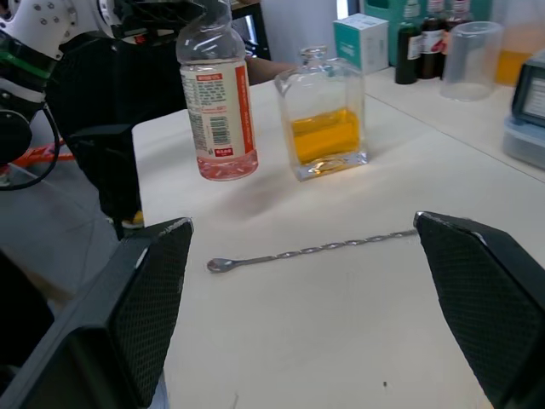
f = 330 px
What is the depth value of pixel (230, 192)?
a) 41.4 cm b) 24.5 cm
a
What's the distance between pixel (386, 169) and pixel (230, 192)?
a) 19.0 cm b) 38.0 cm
a
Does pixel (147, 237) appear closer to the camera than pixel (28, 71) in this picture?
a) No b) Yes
b
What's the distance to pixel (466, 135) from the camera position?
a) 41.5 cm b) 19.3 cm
a
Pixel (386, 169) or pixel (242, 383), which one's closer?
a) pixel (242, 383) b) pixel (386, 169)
a
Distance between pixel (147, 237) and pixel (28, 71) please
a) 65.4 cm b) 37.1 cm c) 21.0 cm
b
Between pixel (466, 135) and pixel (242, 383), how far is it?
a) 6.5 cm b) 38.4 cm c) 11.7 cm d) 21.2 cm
b
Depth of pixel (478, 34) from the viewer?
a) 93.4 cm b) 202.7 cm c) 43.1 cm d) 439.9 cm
c
